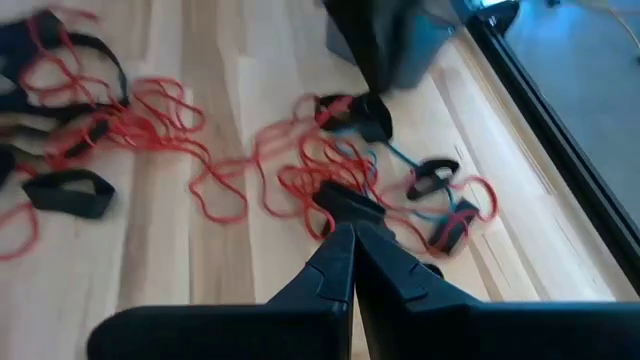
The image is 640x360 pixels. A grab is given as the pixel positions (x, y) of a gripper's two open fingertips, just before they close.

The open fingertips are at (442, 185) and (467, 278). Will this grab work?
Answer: No

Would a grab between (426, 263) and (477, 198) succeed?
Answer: Yes

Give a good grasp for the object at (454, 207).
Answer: [[422, 200], [488, 256]]

